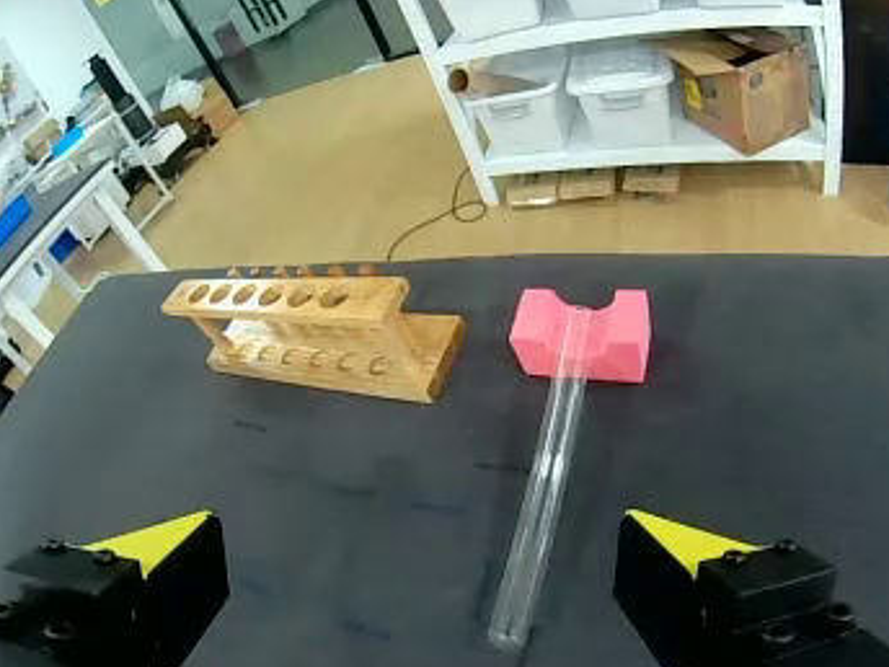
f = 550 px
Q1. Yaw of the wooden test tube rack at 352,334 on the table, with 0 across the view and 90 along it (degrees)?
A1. 21°

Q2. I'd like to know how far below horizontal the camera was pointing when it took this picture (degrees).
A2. 43°

